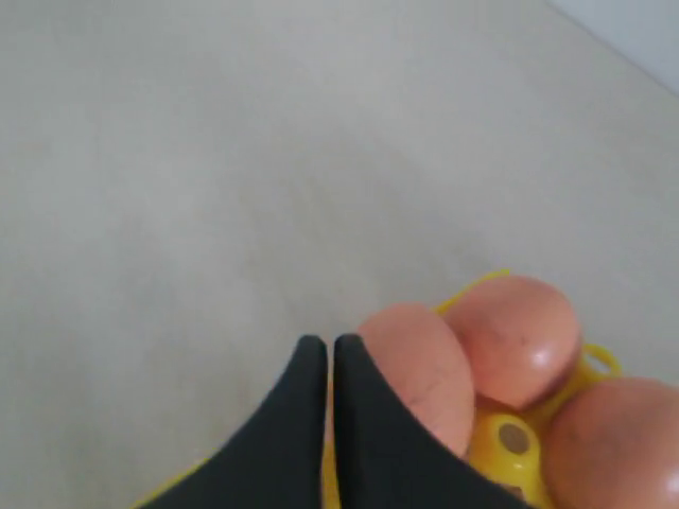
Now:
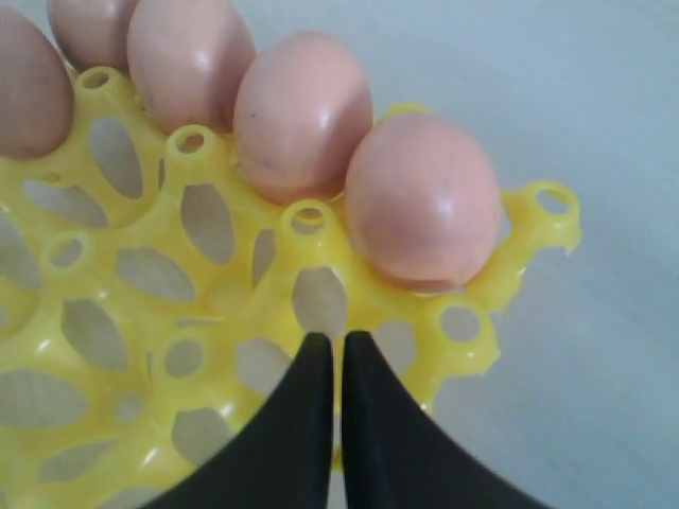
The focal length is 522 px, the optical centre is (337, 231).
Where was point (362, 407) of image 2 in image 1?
on the gripper
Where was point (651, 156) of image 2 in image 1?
out of view
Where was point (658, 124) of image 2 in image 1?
out of view
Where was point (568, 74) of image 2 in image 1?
out of view
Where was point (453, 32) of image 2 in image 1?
out of view
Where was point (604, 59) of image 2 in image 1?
out of view
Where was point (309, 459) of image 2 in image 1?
on the gripper
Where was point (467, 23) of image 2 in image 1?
out of view
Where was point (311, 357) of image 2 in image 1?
on the gripper
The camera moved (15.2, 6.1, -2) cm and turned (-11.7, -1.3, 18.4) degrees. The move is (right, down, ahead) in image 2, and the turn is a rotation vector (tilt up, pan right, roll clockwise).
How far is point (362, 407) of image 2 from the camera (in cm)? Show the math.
Match in image 1: it moves with the camera, so can't triangulate
Depth ≈ 8.5 cm
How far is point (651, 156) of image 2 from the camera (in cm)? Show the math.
Match in image 1: out of view, so can't triangulate
Depth ≈ 21.0 cm
